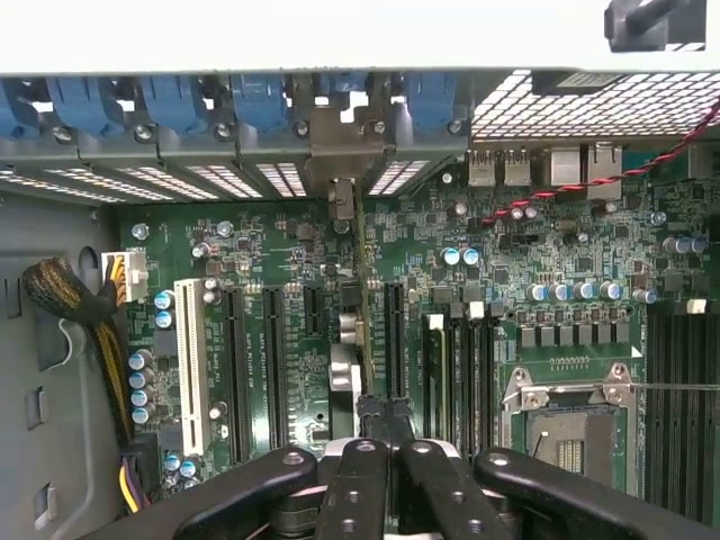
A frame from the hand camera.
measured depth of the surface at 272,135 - 12 centimetres
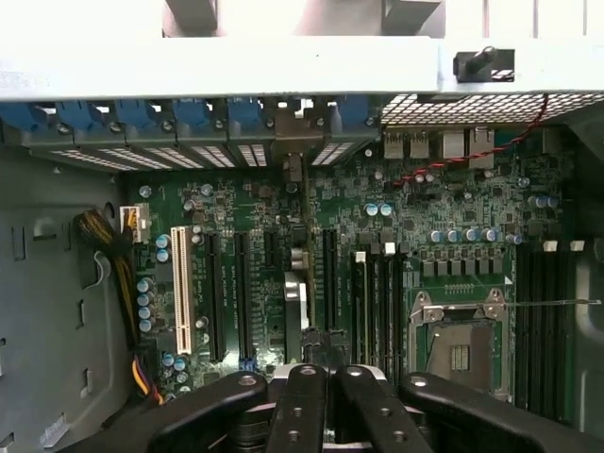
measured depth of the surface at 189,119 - 14 centimetres
